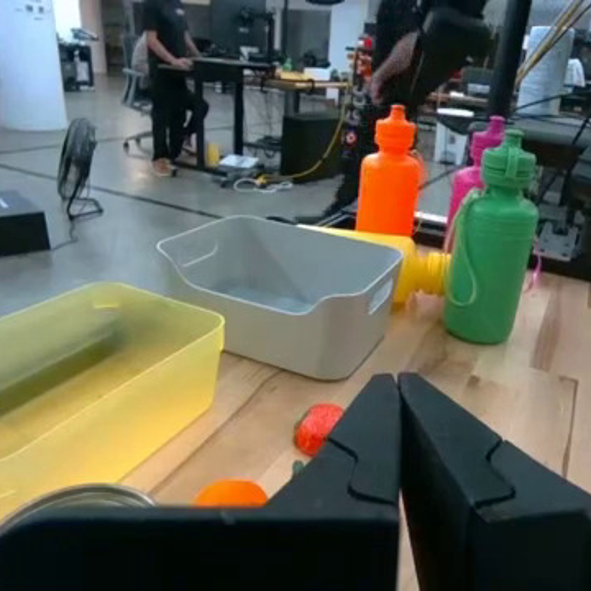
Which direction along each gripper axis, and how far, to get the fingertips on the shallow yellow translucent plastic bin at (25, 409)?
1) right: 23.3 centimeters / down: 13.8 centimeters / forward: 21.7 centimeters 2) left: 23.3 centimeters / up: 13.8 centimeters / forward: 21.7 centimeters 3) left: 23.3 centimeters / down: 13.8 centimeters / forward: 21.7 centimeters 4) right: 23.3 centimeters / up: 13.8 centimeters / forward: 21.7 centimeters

3

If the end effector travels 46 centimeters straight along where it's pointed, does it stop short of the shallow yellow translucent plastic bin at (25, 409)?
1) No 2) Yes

1

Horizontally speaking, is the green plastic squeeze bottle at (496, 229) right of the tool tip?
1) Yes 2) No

1

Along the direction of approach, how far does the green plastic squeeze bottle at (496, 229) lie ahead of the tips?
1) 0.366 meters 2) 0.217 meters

1

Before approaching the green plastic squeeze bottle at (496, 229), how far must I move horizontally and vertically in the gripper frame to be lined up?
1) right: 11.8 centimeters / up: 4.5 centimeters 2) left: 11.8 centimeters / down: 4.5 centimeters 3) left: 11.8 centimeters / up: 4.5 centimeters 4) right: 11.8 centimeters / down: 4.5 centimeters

4

